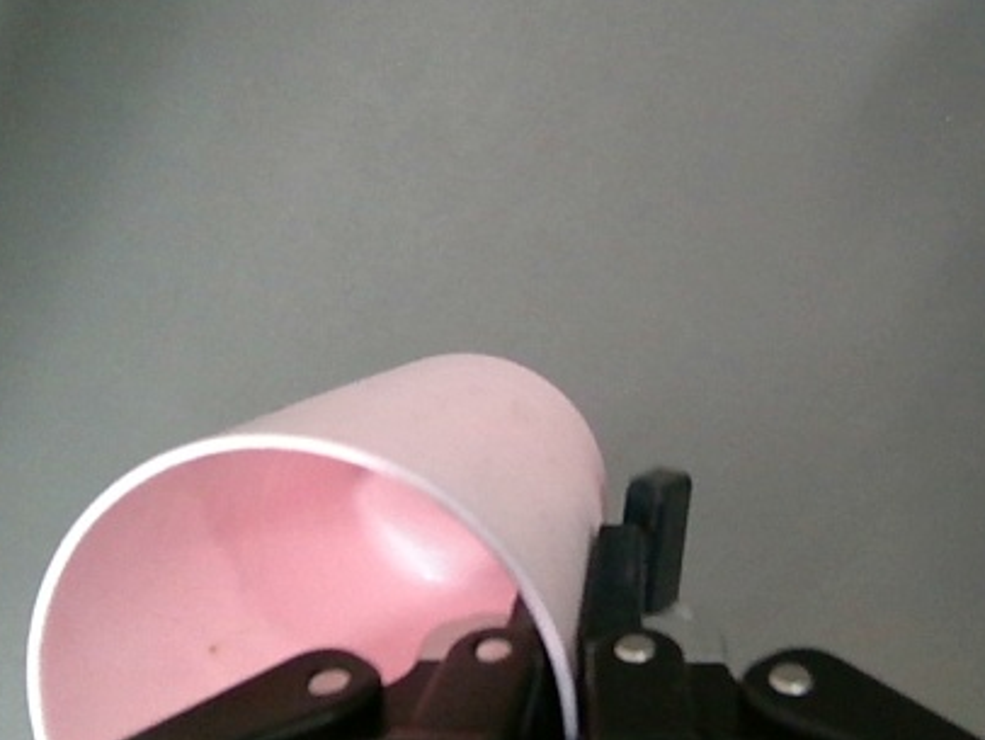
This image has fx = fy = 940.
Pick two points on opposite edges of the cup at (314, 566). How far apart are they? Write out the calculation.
True size ≈ 7.6 cm
Edges: (57, 552), (582, 582)
Apparent size = √((582 - 57)² + (582 - 552)²) = 526 px
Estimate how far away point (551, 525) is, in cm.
14.3
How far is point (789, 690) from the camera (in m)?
0.107
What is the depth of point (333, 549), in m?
0.199
